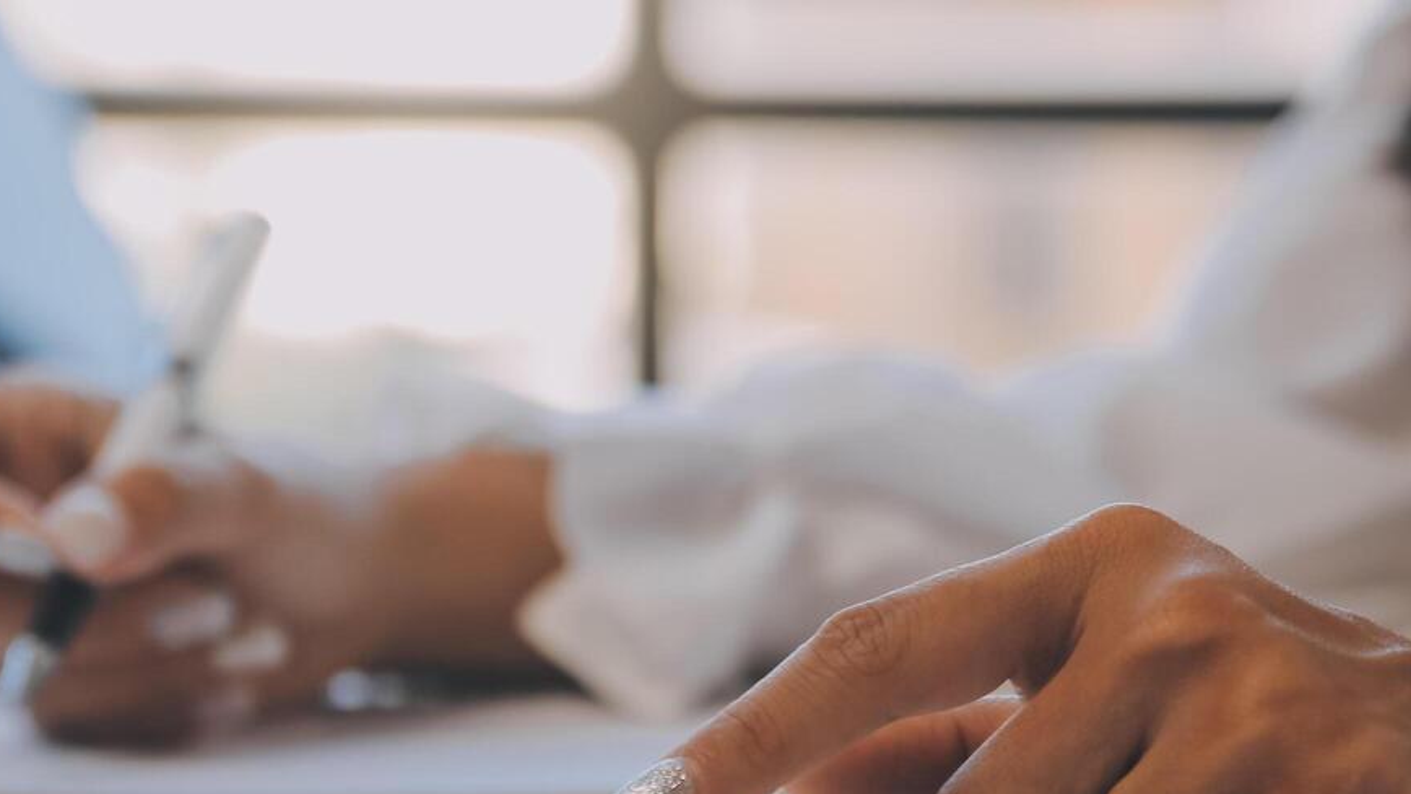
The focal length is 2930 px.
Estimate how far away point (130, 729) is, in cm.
60.8
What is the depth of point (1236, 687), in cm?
42.9
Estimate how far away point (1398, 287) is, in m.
0.782
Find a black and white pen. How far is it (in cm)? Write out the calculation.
Location: (143, 433)
Edge pixels: (10, 702), (249, 213)
Size in pixels = √((249 − 10)² + (702 − 213)²) = 544 px
Physical size ≈ 11.7 cm
Depth = focal length × physical size / size in pixels = 2930 × 11.7 / 544 = 63.0 cm
